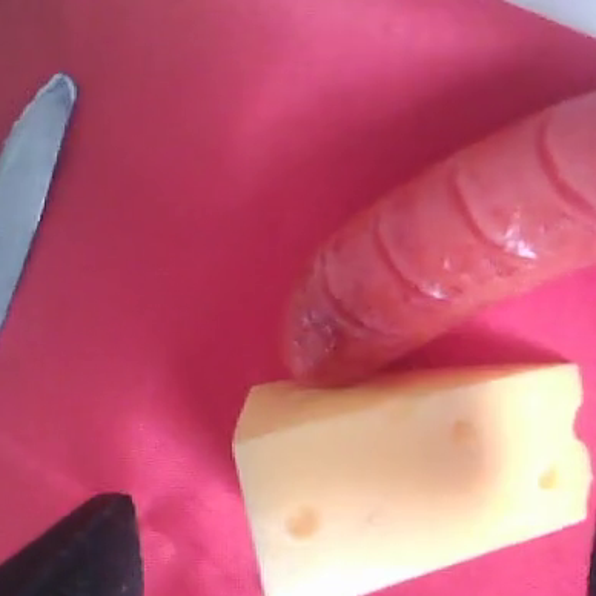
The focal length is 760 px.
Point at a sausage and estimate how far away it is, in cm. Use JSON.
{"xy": [549, 208], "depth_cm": 12.4}
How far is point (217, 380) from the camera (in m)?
0.17
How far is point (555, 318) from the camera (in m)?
0.15
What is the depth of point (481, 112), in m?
0.15
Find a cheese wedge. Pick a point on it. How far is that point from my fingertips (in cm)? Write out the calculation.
Where the fingertips would meet: at (372, 551), depth: about 12.0 cm
Cheese wedge: at (413, 484), depth: about 13.5 cm
Ahead = object depth - fingertip depth = 13.5 - 12.0 = 1.5 cm
Right of the fingertips: about 0.8 cm
Down from the fingertips: about -0.8 cm
Total distance = sqrt(ahead^2 + right^2 + down^2) = sqrt(1.5^2 + 0.8^2 + (-0.8)^2) = 1.9 cm
